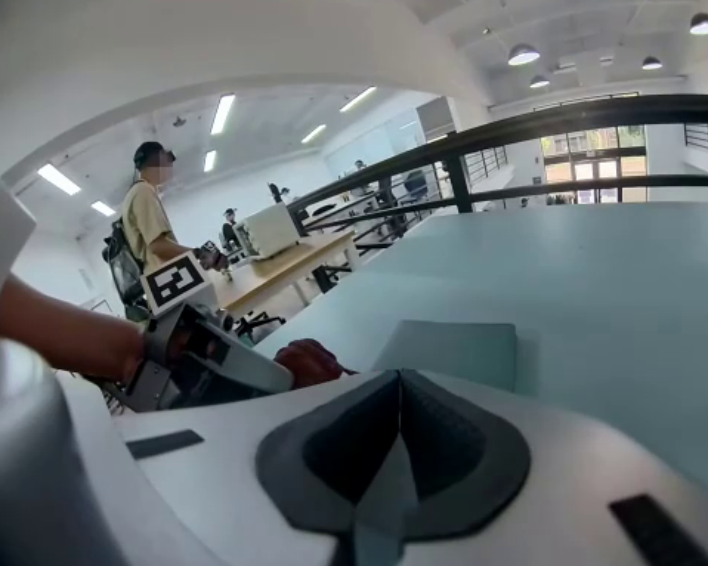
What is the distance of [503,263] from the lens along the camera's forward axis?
329 mm

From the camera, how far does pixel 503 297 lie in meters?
0.263

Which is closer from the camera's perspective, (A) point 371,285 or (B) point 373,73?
(A) point 371,285

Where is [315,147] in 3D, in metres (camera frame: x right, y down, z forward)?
(-1.169, -3.648, 5.507)

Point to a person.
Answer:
(151, 217)

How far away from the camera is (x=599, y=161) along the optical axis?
2.917m

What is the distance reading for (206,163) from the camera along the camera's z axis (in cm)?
436.9

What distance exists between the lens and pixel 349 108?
183.30 inches

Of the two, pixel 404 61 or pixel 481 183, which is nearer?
pixel 404 61

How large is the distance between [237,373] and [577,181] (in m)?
0.878

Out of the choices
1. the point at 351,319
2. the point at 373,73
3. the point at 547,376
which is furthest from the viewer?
the point at 373,73

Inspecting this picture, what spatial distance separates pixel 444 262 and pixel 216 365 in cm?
40.0

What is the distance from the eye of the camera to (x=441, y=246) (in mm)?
500

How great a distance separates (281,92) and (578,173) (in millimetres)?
7296

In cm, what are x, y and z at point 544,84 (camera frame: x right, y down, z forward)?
(427.5, -469.9, 281.8)

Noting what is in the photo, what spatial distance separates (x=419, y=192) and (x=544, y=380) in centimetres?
367.0

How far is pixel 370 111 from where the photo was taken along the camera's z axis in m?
4.565

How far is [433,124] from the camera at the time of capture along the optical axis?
161.75 inches
